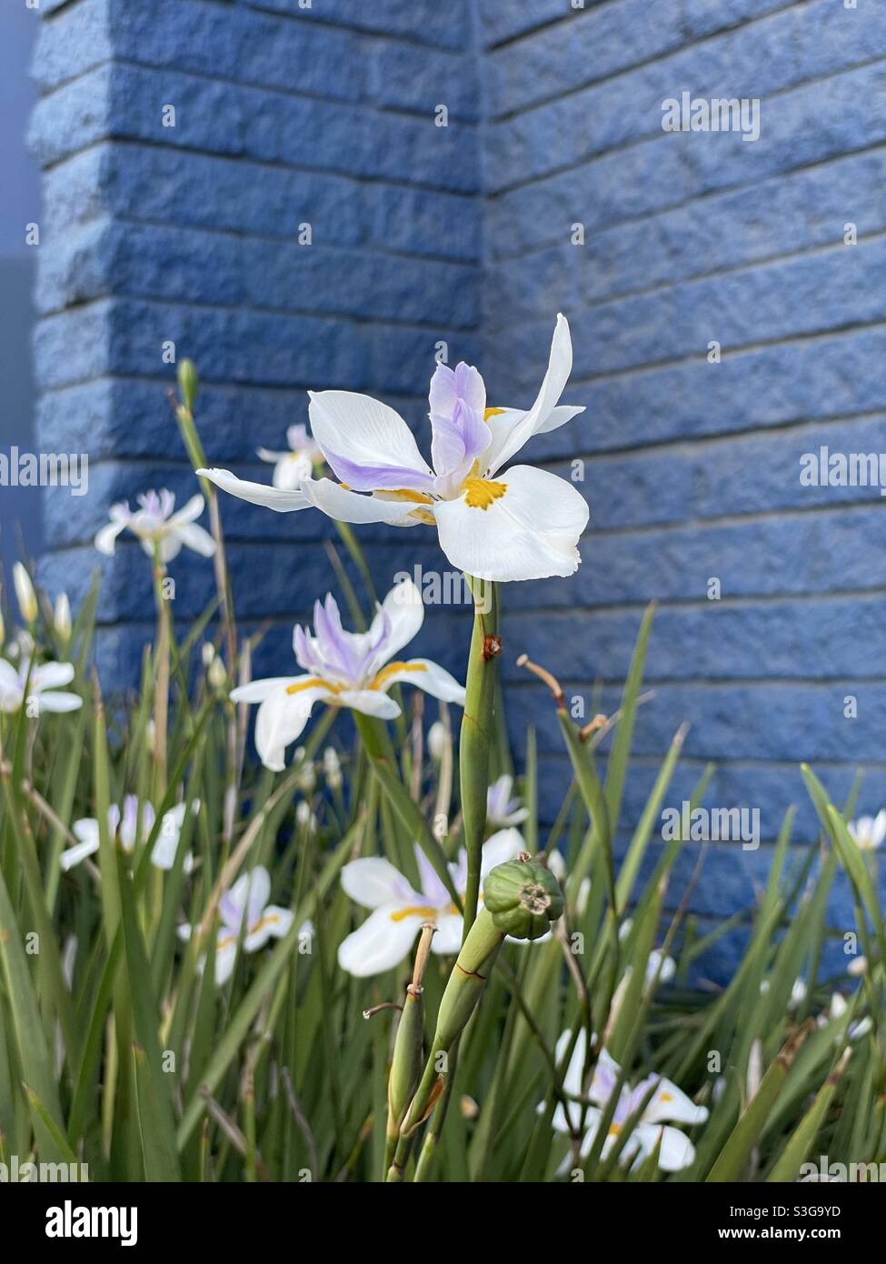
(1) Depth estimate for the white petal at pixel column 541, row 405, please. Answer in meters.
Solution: 0.355
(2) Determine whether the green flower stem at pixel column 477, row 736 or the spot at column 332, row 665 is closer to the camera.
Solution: green flower stem at pixel column 477, row 736
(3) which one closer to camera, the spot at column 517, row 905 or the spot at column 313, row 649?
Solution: spot at column 517, row 905
